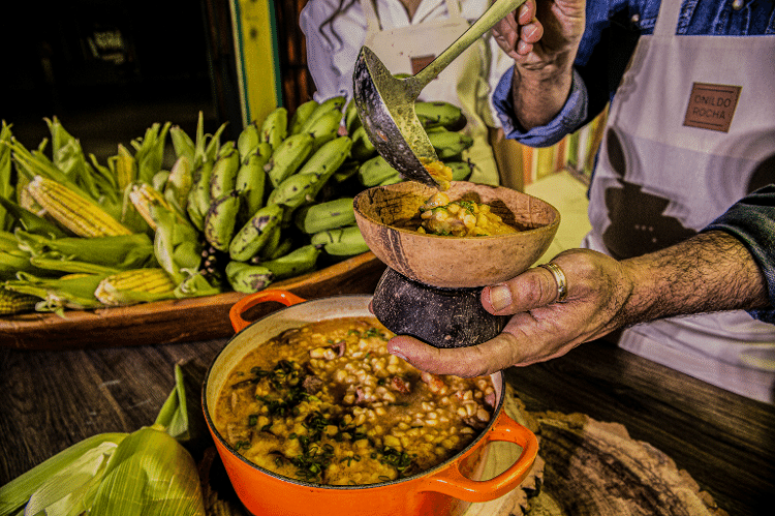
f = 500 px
- the green banana @ (312, 175) distance to camera: 50 cm.
- d(the shirt cuff @ (550, 129), the corn cob @ (73, 210)): 51 cm.
- the shirt cuff @ (550, 129) physical width: 10 cm.
- the corn cob @ (73, 210) observed depth: 51 cm.
- the green banana @ (312, 175) - width: 3 cm.
- camera range to the shirt cuff @ (550, 129): 53 cm.
